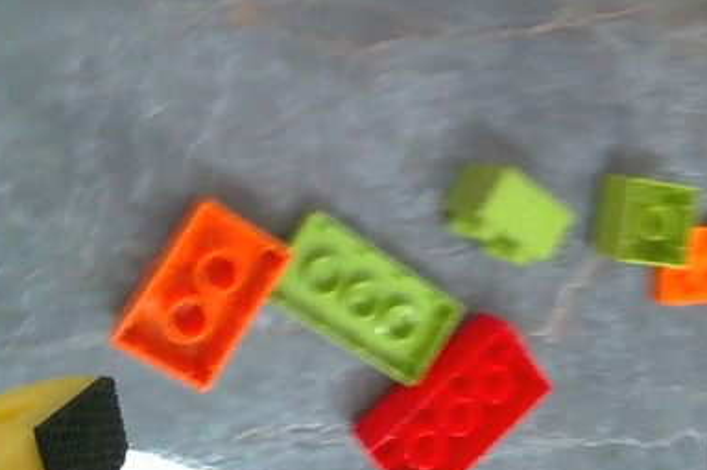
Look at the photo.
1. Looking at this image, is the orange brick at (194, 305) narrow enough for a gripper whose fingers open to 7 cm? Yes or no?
yes
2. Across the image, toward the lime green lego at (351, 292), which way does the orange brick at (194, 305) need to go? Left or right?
right
